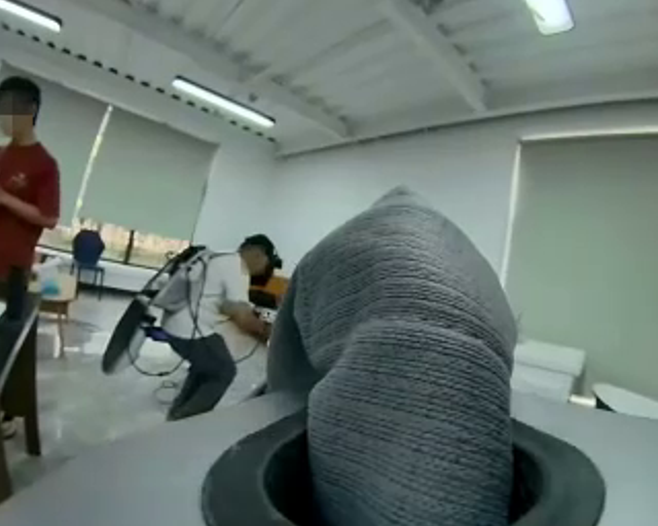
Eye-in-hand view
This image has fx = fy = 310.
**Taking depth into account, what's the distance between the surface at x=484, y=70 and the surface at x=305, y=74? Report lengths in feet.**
approx 5.7 feet

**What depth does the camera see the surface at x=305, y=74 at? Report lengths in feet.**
The camera is 9.3 feet from the surface at x=305, y=74.

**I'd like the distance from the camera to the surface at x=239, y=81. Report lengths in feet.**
Depth: 9.5 feet.

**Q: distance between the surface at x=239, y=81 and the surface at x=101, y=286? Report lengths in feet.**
I get 10.5 feet.

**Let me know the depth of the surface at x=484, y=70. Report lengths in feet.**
About 6.6 feet from the camera.

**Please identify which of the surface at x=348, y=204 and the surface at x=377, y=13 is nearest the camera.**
It looks like the surface at x=377, y=13 is nearer.

